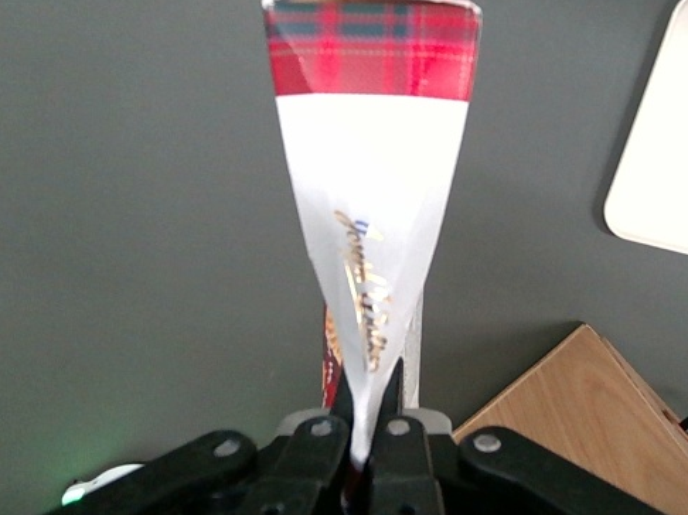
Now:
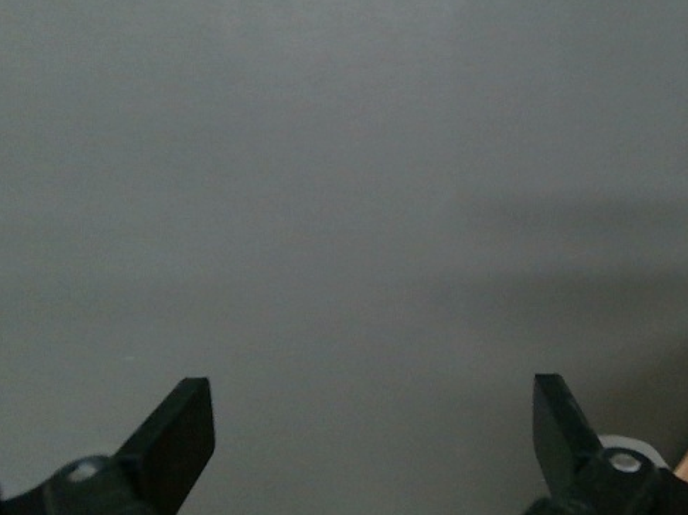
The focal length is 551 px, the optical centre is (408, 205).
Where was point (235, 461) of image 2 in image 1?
[39, 327]
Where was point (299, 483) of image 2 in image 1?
[102, 365]
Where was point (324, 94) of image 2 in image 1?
[265, 5]
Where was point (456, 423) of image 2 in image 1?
[277, 348]
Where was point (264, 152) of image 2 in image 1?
[184, 35]
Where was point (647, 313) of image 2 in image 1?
[472, 300]
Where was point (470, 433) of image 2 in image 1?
[287, 360]
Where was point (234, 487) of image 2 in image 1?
[28, 352]
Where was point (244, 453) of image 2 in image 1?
[52, 321]
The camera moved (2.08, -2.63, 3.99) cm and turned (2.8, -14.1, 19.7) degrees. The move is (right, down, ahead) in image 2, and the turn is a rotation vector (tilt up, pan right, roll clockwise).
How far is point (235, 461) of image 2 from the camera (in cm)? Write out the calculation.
In image 1: (39, 327)
Lens distortion: small
With the camera's turn undone = (39, 327) rotated by (-2.8, 14.1, -19.7) degrees = (263, 425)
Shift in y = 425 - 461 = -36 px
Pixels from centre = 425 - 205 = 220 px
Depth = (focal length × move down - pixels from centre × move ahead) / shift = (551 × (-2.63) - 220 × 3.99) / (-36) = (-1449.13 - 877.8) / (-36) = -2326.93 / (-36) = 64.6 cm
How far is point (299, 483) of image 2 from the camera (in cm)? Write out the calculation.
In image 1: (102, 365)
Lens distortion: small
With the camera's turn undone = (102, 365) rotated by (-2.8, 14.1, -19.7) degrees = (323, 445)
Shift in y = 445 - 483 = -38 px
Pixels from centre = 445 - 205 = 240 px
Depth = (focal length × move down - pixels from centre × move ahead) / shift = (551 × (-2.63) - 240 × 3.99) / (-38) = (-1449.13 - 957.6) / (-38) = -2406.73 / (-38) = 63.3 cm
